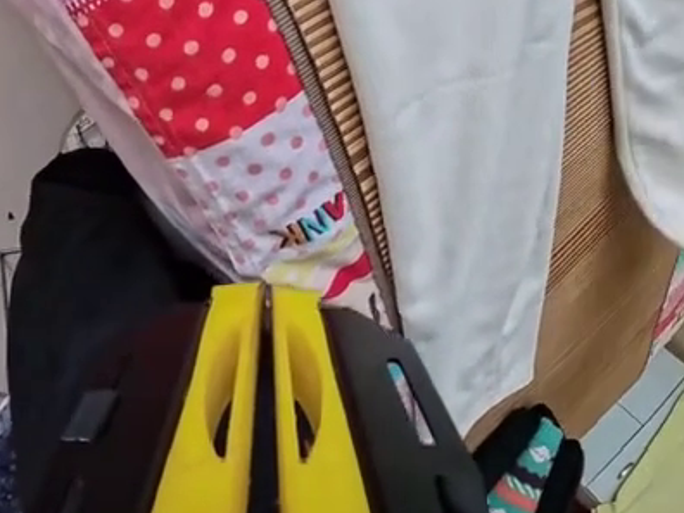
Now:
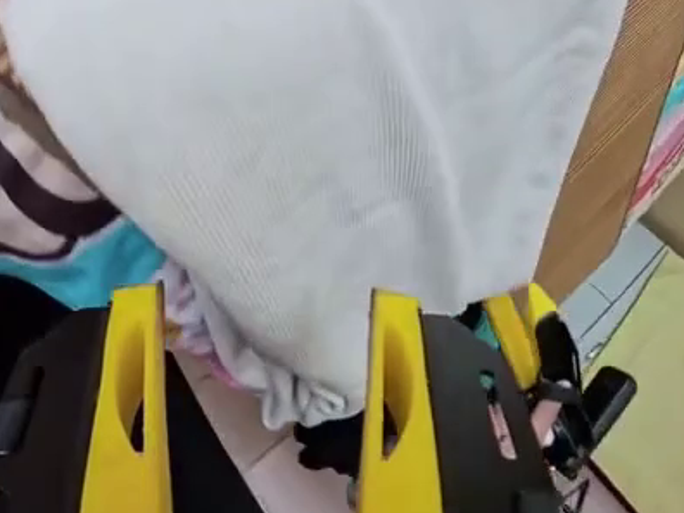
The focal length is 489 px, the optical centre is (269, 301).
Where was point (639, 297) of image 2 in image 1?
[668, 418]
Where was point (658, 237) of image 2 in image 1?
out of view
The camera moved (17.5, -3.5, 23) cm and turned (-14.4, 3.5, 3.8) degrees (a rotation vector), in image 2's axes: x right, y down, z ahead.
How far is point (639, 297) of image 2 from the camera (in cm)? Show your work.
Match in image 1: (668, 418)
Lens distortion: too large to triangulate
Depth: about 178.4 cm
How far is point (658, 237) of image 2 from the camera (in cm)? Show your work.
Match in image 1: out of view, so can't triangulate
Depth: about 181.2 cm
